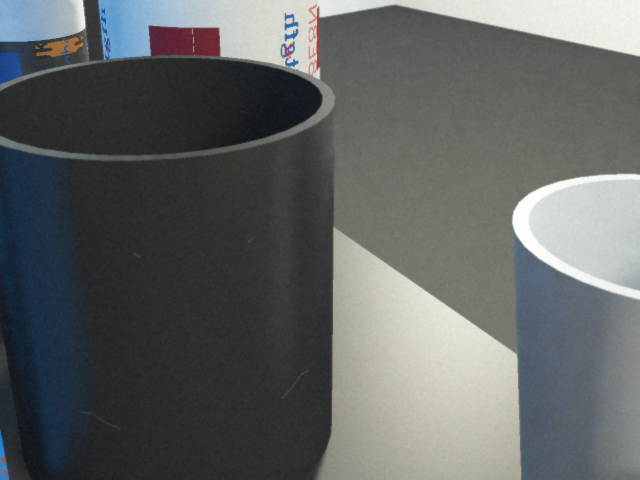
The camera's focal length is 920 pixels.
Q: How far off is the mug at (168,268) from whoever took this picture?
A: 7.7in.
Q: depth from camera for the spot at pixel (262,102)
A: 10.2in.
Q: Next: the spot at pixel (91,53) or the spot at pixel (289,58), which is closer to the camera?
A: The spot at pixel (289,58).
